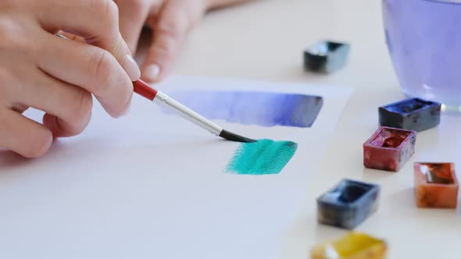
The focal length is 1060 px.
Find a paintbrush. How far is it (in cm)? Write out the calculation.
Position in the image: (182, 110)
Edges: (57, 35), (255, 141)
Size in pixels = √((255 − 57)² + (141 − 35)²) = 225 px
Real size ≈ 9.4 cm
Depth = focal length × real size ÷ size in pixels = 1060 × 9.4 ÷ 225 = 44.3 cm
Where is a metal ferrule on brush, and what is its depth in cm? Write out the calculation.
Position in the image: (187, 113)
Edges: (155, 95), (220, 133)
Size in pixels = √((220 − 155)² + (133 − 95)²) = 75 px
Real size ≈ 3.1 cm
Depth = focal length × real size ÷ size in pixels = 1060 × 3.1 ÷ 75 = 43.8 cm
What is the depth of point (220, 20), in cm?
59.5
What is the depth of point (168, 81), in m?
0.51
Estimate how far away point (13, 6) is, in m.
0.42
